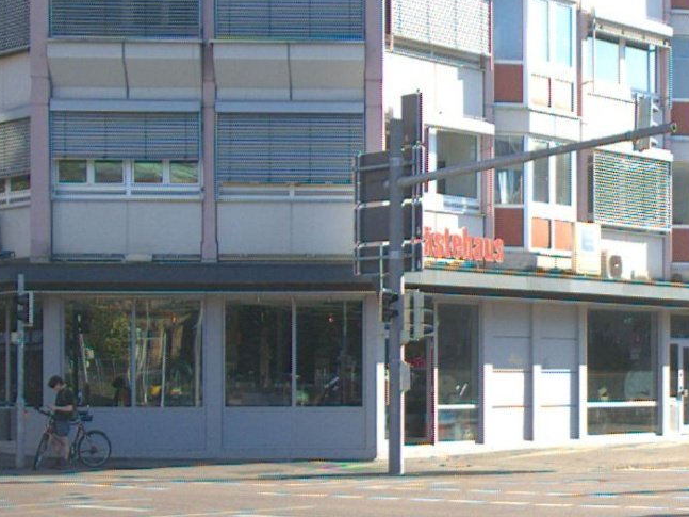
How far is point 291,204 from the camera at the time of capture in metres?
34.8

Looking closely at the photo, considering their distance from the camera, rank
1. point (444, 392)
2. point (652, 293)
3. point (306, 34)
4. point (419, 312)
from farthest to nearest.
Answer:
point (652, 293), point (444, 392), point (306, 34), point (419, 312)

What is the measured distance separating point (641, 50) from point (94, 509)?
2508cm

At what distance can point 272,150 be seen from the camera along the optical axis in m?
34.8

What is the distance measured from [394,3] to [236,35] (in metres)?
3.29

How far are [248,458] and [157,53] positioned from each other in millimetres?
7871

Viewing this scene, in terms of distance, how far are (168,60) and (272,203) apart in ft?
10.8

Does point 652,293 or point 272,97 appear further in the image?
point 652,293

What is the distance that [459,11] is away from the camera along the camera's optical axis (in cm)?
3695

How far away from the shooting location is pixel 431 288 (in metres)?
34.9

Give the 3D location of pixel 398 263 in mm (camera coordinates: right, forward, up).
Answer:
(993, 31658, -87)

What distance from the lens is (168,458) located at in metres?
35.2

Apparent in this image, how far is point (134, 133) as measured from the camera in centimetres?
3502

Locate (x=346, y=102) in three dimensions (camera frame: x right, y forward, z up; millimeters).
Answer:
(66, 34896, 2955)

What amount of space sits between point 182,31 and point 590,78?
10.3 m

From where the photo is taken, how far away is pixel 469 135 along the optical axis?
122ft

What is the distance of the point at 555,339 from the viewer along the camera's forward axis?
3916cm

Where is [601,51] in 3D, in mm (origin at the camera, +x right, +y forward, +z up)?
(6584, 44200, 5077)

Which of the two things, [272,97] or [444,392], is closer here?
[272,97]

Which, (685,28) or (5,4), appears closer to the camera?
(5,4)

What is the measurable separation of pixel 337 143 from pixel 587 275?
704 centimetres

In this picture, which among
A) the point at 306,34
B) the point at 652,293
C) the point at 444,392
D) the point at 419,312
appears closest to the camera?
the point at 419,312

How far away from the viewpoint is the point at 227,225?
1373 inches
